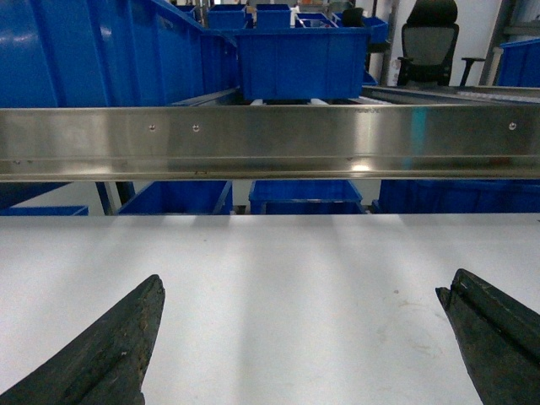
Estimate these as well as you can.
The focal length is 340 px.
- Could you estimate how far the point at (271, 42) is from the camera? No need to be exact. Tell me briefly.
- The distance between the lens and the point at (271, 42) is 0.87 metres.
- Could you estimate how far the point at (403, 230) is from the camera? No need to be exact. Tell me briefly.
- The distance between the lens and the point at (403, 230) is 0.51 metres.
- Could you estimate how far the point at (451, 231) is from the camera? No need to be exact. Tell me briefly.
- The distance between the lens and the point at (451, 231) is 0.51 metres.
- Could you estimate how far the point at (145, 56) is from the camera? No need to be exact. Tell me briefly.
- The distance between the lens and the point at (145, 56) is 0.49 metres.
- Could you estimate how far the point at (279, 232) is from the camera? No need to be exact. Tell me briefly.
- The distance between the lens and the point at (279, 232) is 0.51 metres.
